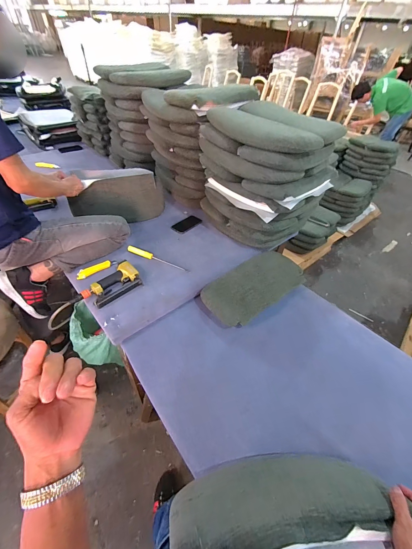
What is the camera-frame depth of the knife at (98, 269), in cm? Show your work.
Edge pixels: (76, 278), (115, 261)
Real span across the line of sight ≈ 17.0 cm
Apparent span = √((115 - 76)² + (278 - 261)²) = 43 px
Focal length ≈ 240 px
Depth = focal length · real span / apparent span = 240 · 17.0 / 43 = 94.9 cm
